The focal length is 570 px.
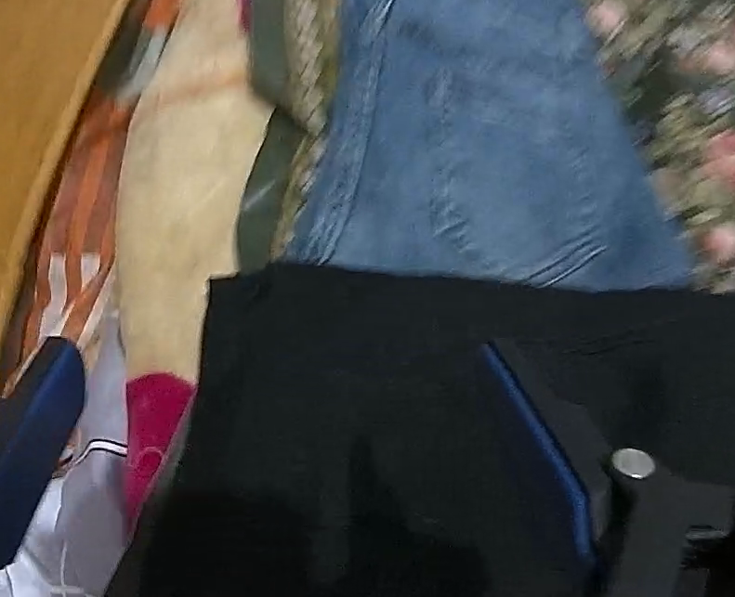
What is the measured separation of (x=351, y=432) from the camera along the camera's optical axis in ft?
0.694

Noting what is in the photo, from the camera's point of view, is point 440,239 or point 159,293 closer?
point 159,293

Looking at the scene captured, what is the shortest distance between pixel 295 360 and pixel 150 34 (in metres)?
0.406

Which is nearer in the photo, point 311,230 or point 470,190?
point 311,230

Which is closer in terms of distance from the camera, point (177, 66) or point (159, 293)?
point (159, 293)

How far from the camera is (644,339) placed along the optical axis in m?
0.243

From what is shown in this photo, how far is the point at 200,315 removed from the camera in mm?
262

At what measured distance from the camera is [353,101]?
320mm

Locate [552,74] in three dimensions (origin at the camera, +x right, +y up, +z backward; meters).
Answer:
(0.142, 0.158, -0.383)

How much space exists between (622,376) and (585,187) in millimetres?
165

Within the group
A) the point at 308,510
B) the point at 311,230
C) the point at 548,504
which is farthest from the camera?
the point at 311,230

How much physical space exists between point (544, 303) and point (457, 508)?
0.355ft

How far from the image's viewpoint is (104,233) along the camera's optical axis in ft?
1.112

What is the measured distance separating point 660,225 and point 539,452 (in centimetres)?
27.8

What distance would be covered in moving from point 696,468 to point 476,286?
5.15 inches

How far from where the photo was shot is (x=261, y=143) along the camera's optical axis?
1.053 feet

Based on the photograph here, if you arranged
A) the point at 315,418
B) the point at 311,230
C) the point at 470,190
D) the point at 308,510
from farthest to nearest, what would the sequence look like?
the point at 470,190 → the point at 311,230 → the point at 315,418 → the point at 308,510

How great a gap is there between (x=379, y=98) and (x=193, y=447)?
22.1 cm

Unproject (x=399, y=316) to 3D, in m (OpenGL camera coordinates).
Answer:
(0.014, -0.008, -0.246)

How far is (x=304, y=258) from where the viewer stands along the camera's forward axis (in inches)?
11.43

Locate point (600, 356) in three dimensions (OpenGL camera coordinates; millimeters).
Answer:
(104, -29, -240)

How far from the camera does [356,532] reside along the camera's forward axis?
18.9 centimetres

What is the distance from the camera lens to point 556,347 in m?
0.245
